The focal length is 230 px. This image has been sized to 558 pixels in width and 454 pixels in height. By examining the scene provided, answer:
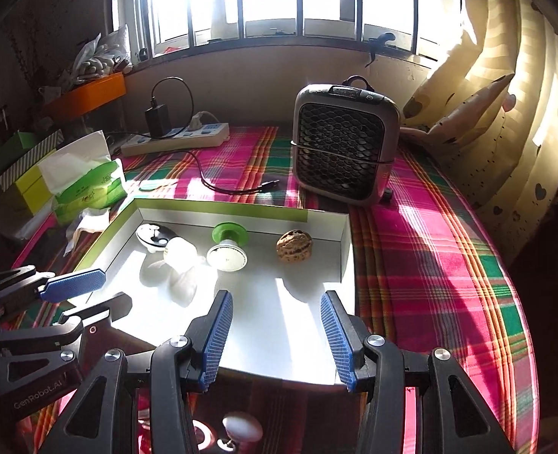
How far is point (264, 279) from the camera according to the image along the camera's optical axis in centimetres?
19.5

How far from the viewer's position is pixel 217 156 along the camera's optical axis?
0.381 meters

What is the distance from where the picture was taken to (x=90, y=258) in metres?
0.174

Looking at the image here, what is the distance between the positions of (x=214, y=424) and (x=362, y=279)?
16.7 cm

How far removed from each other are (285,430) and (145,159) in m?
0.494

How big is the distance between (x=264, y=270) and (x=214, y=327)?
0.382ft

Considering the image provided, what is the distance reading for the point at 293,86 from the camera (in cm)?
47.7

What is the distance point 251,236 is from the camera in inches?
9.10

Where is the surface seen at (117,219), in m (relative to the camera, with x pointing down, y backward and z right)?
(-0.010, -0.210, -0.176)

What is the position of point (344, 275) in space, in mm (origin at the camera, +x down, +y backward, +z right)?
(39, -182, 53)

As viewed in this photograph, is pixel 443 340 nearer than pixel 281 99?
Yes

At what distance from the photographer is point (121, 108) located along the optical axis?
1.717 ft

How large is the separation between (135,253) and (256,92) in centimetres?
46.3

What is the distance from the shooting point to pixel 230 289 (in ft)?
0.614

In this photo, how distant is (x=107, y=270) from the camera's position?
7.74 inches

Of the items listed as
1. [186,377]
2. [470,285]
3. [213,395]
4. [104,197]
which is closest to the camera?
[186,377]

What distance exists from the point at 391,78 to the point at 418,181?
0.958 feet

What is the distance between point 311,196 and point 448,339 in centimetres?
21.7

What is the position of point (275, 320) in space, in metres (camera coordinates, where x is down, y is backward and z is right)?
(0.071, -0.166, -0.003)

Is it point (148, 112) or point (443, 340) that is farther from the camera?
point (148, 112)

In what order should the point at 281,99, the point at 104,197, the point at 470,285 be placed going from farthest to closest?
1. the point at 281,99
2. the point at 104,197
3. the point at 470,285

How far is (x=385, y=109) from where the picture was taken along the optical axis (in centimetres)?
18.5

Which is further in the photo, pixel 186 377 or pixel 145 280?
pixel 145 280
